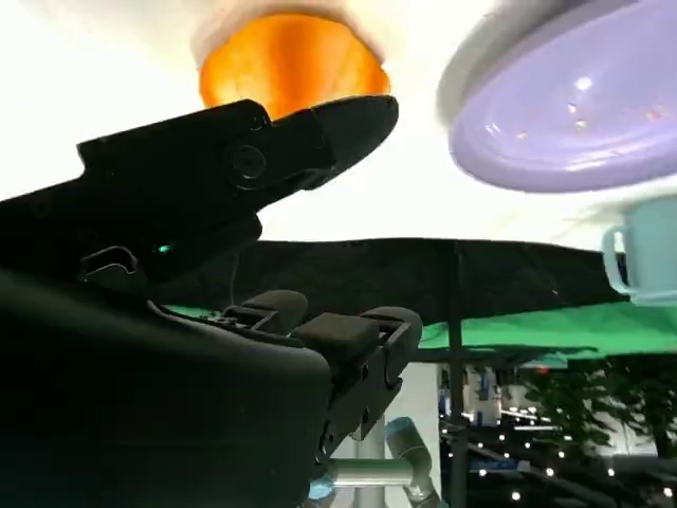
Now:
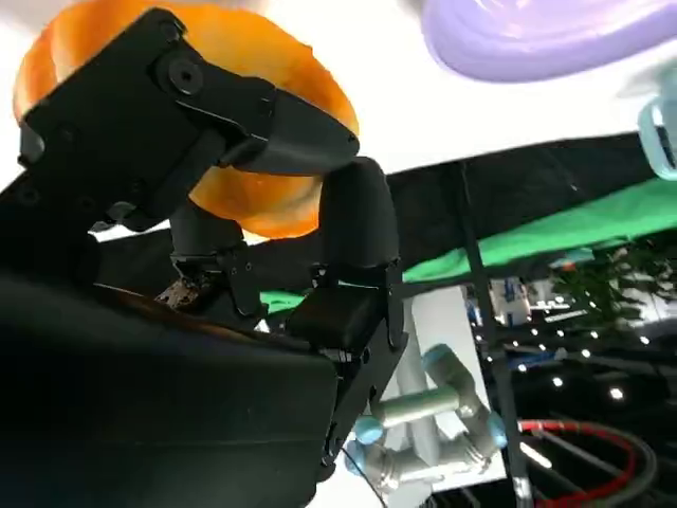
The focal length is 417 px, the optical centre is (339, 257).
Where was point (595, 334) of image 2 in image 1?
[561, 454]
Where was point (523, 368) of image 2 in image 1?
[483, 472]
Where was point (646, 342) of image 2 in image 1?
[612, 474]
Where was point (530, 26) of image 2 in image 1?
[523, 152]
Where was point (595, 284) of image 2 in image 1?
[568, 399]
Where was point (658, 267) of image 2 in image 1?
[632, 396]
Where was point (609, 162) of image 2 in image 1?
[589, 277]
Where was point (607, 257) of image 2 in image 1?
[585, 376]
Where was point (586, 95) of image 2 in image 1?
[566, 212]
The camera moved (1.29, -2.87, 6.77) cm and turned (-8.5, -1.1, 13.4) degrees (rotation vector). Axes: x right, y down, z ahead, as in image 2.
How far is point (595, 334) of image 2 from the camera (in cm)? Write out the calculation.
In image 1: (561, 454)
Lens distortion: small
With the camera's turn undone = (561, 454) rotated by (8.5, 1.1, -13.4) degrees = (592, 331)
Disparity in x = 592 - 595 = -3 px, too small to triangulate
Depth ~ 506.0 cm
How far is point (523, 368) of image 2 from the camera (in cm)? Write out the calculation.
In image 1: (483, 472)
Lens distortion: small
With the camera's turn undone = (483, 472) rotated by (8.5, 1.1, -13.4) degrees = (521, 363)
Disparity in y = 363 - 368 = -5 px, too small to triangulate
Depth ~ 565.5 cm
